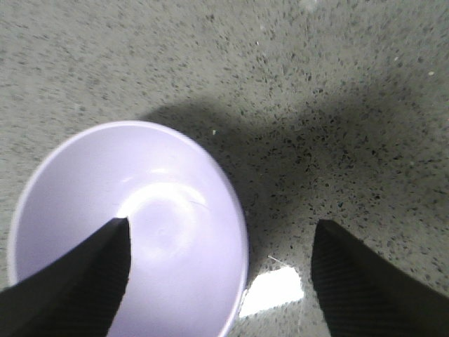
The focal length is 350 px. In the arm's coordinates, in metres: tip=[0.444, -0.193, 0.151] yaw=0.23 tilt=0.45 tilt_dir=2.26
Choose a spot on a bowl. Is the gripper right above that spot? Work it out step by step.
Bowl: pixel (141, 171)
Spot straight below the gripper: (250, 214)
Error right in the picture ≈ -0.065 m
Error up in the picture ≈ 0.024 m
Picture right, in the arm's axes = (cos(yaw), sin(yaw)) = (cos(0.23), sin(0.23)) = (0.974, 0.228)
Picture up, in the arm's axes = (-sin(yaw), cos(yaw)) = (-0.228, 0.974)
Move = error right × picture right + error up × picture up = -0.065 × (0.974, 0.228) + 0.024 × (-0.228, 0.974) = (-0.069, 0.009) m
New position = tip + move = (0.444, -0.193) + (-0.069, 0.009) = (0.375, -0.184) m
Length of the move = √((-0.069)² + 0.009²) = 0.070 m
Lined up (within 0.02 m)? 0.070 ≥ 0.02, so no
